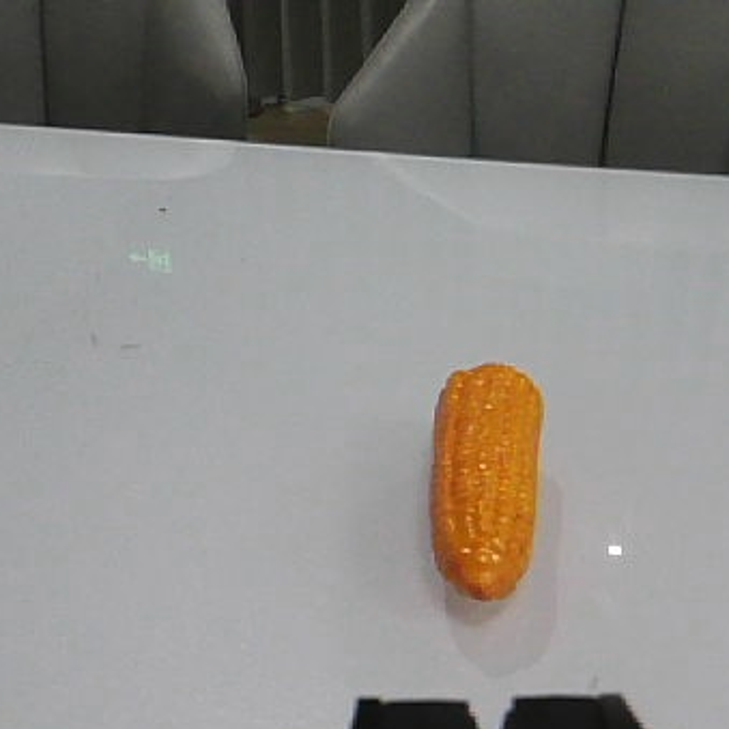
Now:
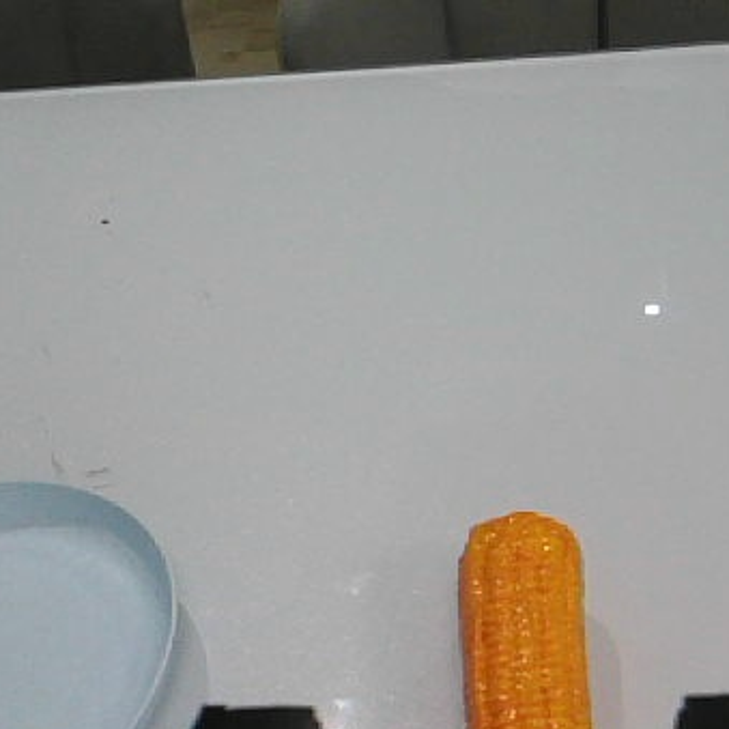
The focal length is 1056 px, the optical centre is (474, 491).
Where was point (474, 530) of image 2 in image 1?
[456, 372]
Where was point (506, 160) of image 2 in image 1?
[509, 215]
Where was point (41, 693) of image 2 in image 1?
[59, 466]
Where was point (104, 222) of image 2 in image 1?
[160, 210]
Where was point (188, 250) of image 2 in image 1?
[230, 233]
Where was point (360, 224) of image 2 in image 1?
[380, 236]
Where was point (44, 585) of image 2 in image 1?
[72, 406]
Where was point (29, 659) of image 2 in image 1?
[51, 445]
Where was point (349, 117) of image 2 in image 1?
[380, 177]
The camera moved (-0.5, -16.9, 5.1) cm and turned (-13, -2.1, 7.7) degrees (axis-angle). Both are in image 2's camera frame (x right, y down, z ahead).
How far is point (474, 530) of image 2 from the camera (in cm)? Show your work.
In image 1: (456, 372)
Lens distortion: small
Without the rotation = (456, 372) rotated by (13, 2.1, -7.7) degrees = (461, 120)
Parallax in y = 120 − 530 = -410 px
Pixels from centre = 120 − 491 = -371 px
Depth = (focal length × move down − pixels from centre × move ahead) ÷ parallax = (1056 × (-16.9) − (-371) × 5.1) ÷ (-410) = (-17846.4 − (-1892.1)) ÷ (-410) = -15954.3 ÷ (-410) = 38.9 cm
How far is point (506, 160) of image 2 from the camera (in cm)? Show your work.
In image 1: (509, 215)
Lens distortion: small
Without the rotation = (509, 215) rotated by (13, 2.1, -7.7) degrees = (495, -67)
Parallax in y = -67 − 160 = -227 px
Pixels from centre = -67 − 491 = -558 px
Depth = (focal length × move down − pixels from centre × move ahead) ÷ parallax = (1056 × (-16.9) − (-558) × 5.1) ÷ (-227) = (-17846.4 − (-2845.8)) ÷ (-227) = -15000.6 ÷ (-227) = 66.1 cm
